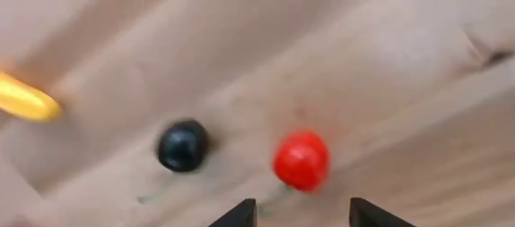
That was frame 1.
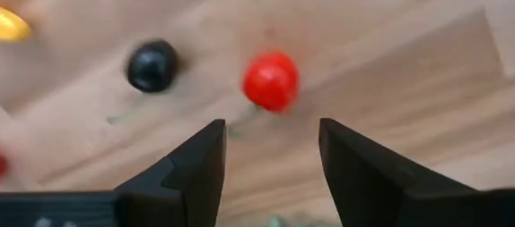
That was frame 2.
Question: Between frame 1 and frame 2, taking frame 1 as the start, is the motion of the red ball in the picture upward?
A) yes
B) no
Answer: A

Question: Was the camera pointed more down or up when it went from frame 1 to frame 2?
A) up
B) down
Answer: B

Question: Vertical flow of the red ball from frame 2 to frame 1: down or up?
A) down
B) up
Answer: A

